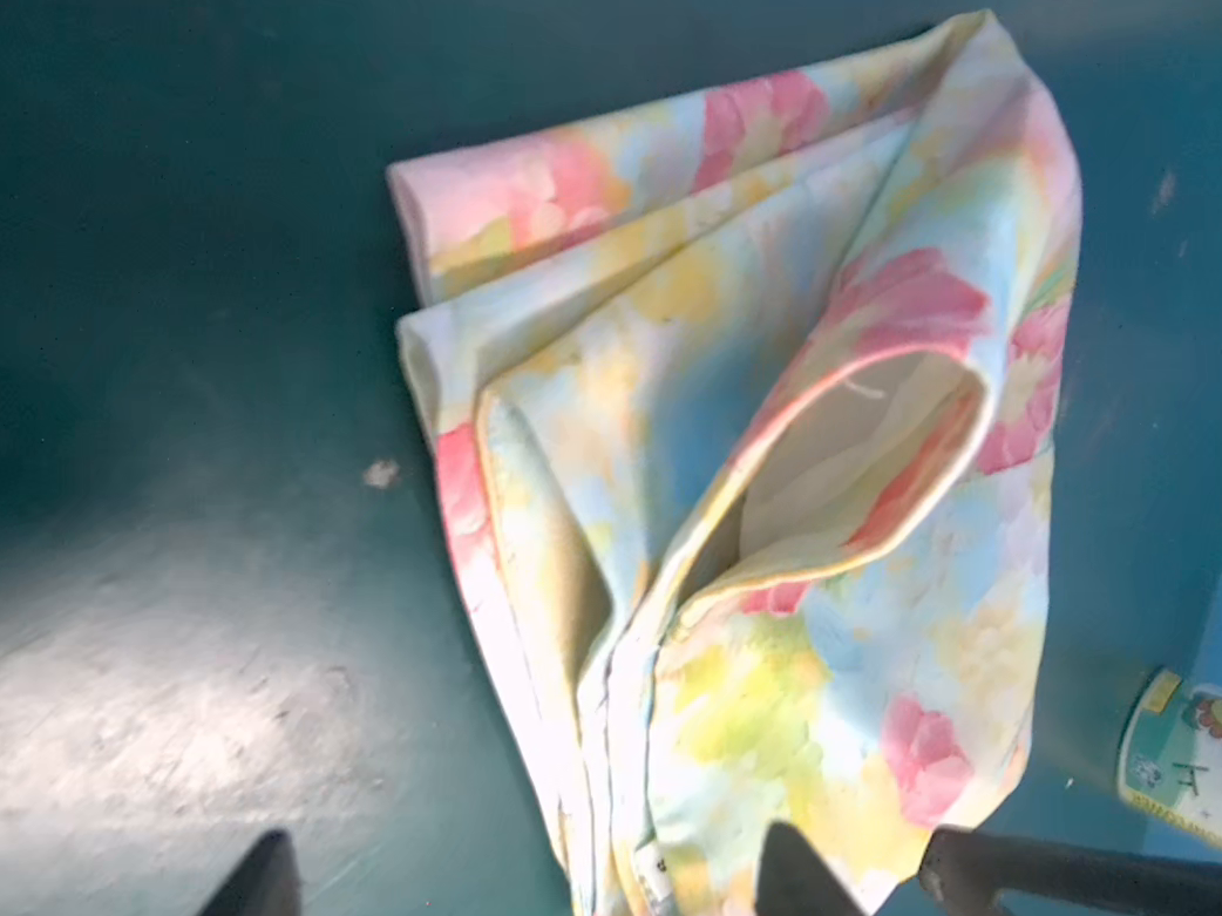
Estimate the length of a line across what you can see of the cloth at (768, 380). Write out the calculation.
Actual size ≈ 20.8 cm
Opposite edges: (693, 92), (898, 881)
Apparent size = √((898 - 693)² + (881 - 92)²) = 815 px
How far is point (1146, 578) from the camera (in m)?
0.424
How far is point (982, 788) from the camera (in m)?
0.230
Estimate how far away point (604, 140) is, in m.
0.159
